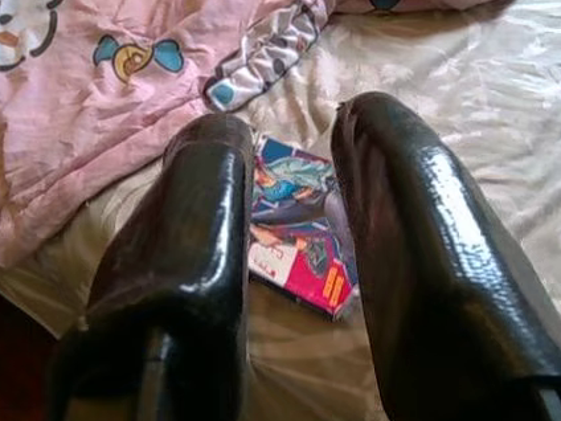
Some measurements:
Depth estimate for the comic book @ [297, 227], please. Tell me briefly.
Around 46.7cm.
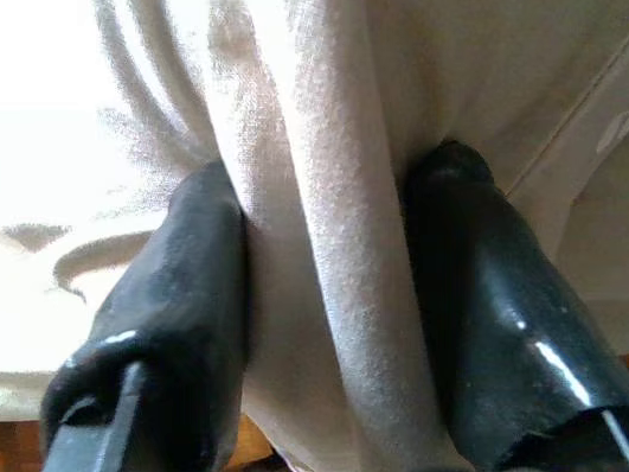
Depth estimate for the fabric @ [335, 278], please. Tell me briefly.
Around 6.1cm.
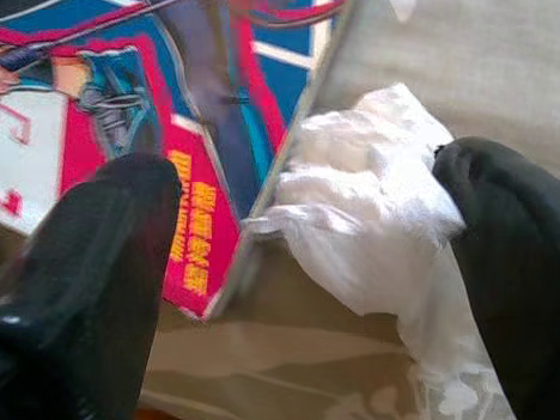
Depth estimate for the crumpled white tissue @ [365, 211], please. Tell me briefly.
Around 9.2cm.
